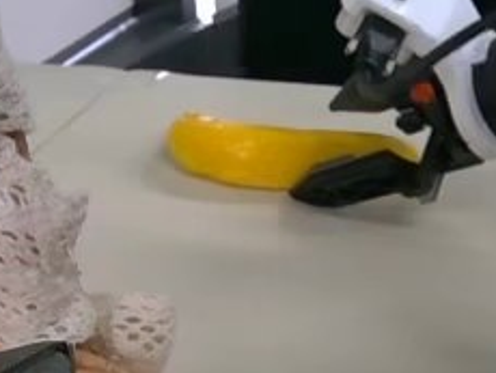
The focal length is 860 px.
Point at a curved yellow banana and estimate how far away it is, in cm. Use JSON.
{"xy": [214, 147], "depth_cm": 50.5}
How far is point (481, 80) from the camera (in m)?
0.409
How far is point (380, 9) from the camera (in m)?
0.400
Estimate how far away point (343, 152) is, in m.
0.492
